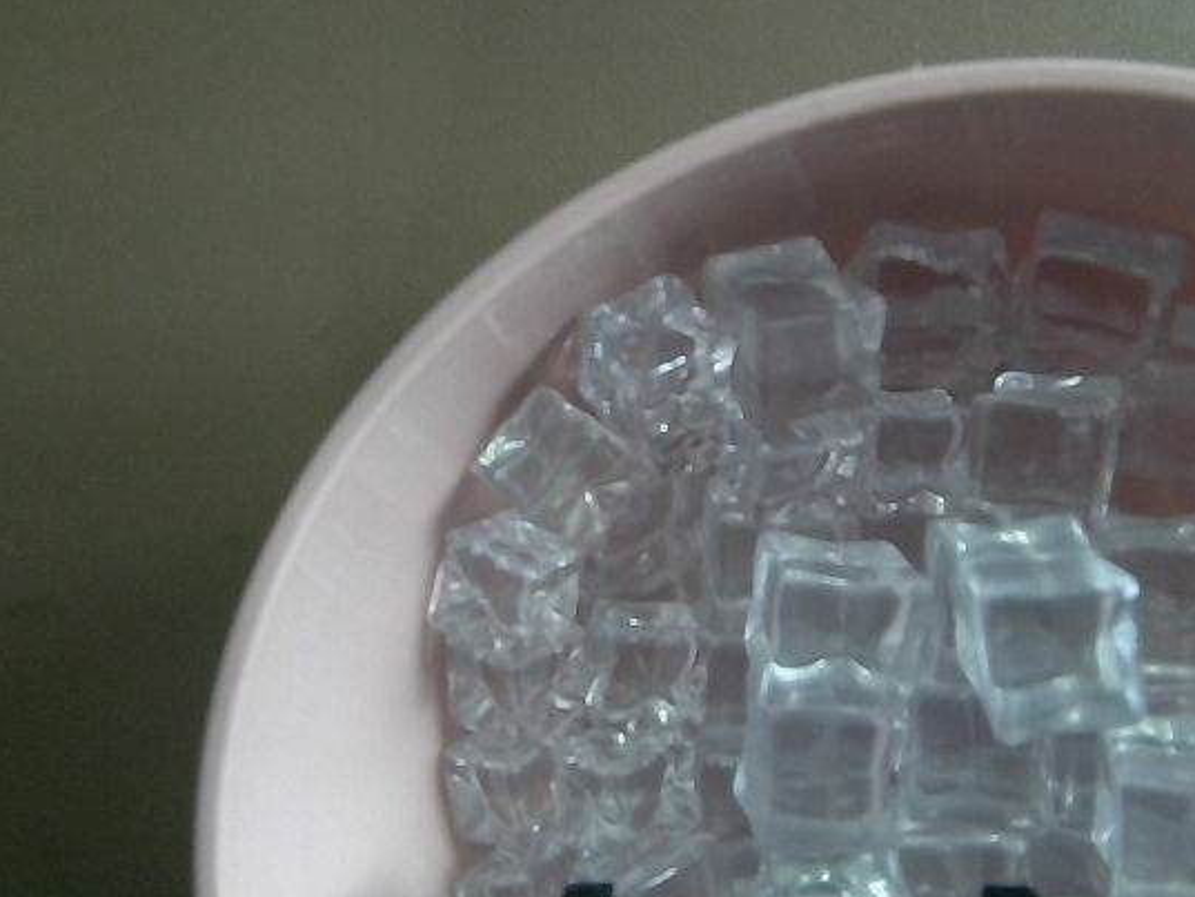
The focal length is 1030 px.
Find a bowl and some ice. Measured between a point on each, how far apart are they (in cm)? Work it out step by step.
Bowl: at (321, 822), depth ≈ 14.8 cm
Ice: at (940, 281), depth ≈ 16.7 cm
Difference across the image ≈ 12.3 cm
Depth difference = 16.7 - 14.8 = 1.9 cm
Distance = √(difference across the image² + depth difference²) = √(12.3² + 1.9²) = 12.4 cm
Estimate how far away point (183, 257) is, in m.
0.215
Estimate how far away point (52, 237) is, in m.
0.214
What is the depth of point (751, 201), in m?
0.144
